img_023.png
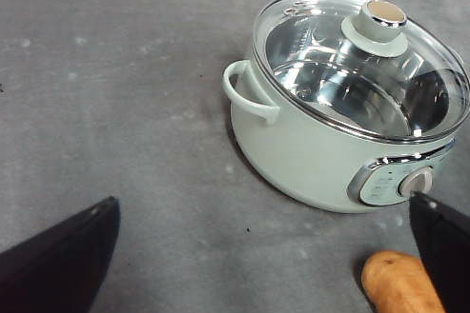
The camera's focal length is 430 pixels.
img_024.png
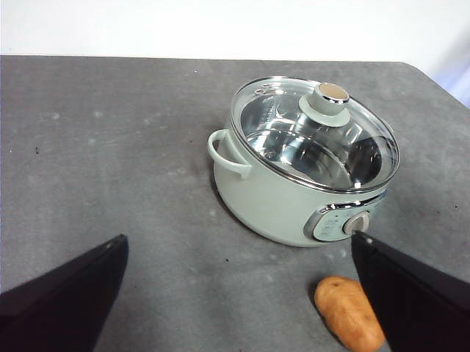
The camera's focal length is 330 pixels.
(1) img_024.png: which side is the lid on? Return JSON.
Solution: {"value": "right"}
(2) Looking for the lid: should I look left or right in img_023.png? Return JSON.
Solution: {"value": "right"}
